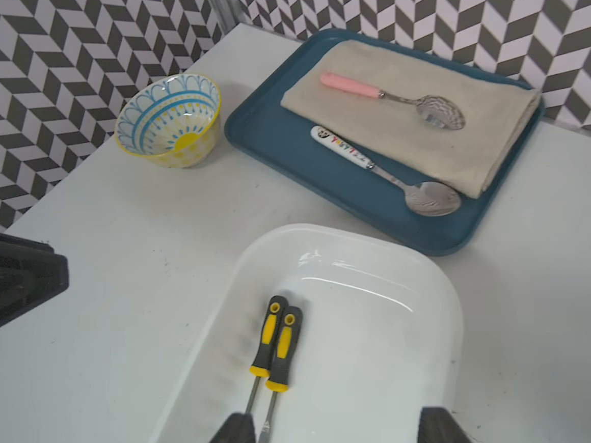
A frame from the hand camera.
Query: Relative to the gripper, how far over to the left or right is the dark blue tray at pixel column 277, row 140? Tell me briefly.
Result: About 1.7 inches left.
Query: Ignoring left-right and up-down, how far ahead of the fingers along the gripper's pointing direction is the dark blue tray? Tell me briefly.
Result: Looks like 13.5 inches.
